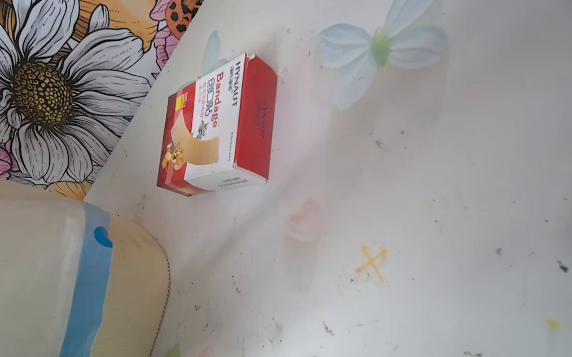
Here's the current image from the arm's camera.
Prompt: Checking: how far is point (x=359, y=154) from my camera right now in inches? Just the number.
Response: 10.2

Prompt: distance from camera to the shavings at (x=561, y=266) in inches? Just the number.
Response: 6.8

Prompt: Tell me if point (x=17, y=17) is nearer to the camera than 30 inches. (yes/no)
Response: Yes.

Prompt: Depth-wise, point (x=416, y=192) or point (x=514, y=192): which comes first?
Response: point (x=514, y=192)

Prompt: How far is point (x=17, y=17) away from the shavings at (x=561, y=266) in inches? Just the number.
Response: 22.8

